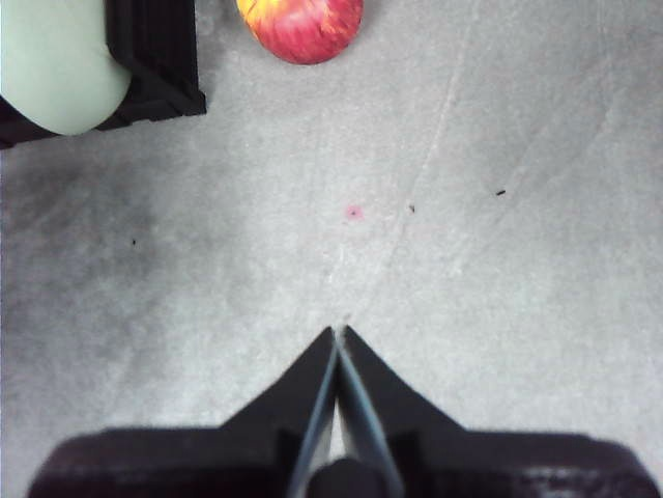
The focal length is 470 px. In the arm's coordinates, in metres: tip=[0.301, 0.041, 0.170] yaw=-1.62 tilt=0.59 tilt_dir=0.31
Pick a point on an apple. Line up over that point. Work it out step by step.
Apple: at (301, 24)
Spot straight below the gripper: (396, 334)
Offset right in the image ~ -0.043 m
Offset up in the image ~ 0.168 m
Image right, in the arm's axes = (cos(yaw), sin(yaw)) = (cos(-1.62), sin(-1.62)) = (-0.049, -0.999)
Image up, in the arm's axes = (-sin(yaw), cos(yaw)) = (0.999, -0.049)
Move = offset right * image right + offset up * image up = -0.043 * (-0.049, -0.999) + 0.168 * (0.999, -0.049) = (0.170, 0.035) m
Target = tip + move = (0.301, 0.041) + (0.170, 0.035) = (0.471, 0.076) m
Distance to move = sqrt(0.170**2 + 0.035**2) = 0.174 m
Lined up before moving (within 0.02 m)? 0.174 >= 0.02, so no
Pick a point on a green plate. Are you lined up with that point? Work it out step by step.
Green plate: at (58, 73)
Spot straight below the gripper: (396, 334)
Offset right in the image ~ -0.144 m
Offset up in the image ~ 0.119 m
Image right, in the arm's axes = (cos(yaw), sin(yaw)) = (cos(-1.62), sin(-1.62)) = (-0.049, -0.999)
Image up, in the arm's axes = (-sin(yaw), cos(yaw)) = (0.999, -0.049)
Move = offset right * image right + offset up * image up = -0.144 * (-0.049, -0.999) + 0.119 * (0.999, -0.049) = (0.126, 0.138) m
Target = tip + move = (0.301, 0.041) + (0.126, 0.138) = (0.427, 0.179) m
Distance to move = sqrt(0.126**2 + 0.138**2) = 0.187 m
Lined up (within 0.02 m)? 0.187 >= 0.02, so no
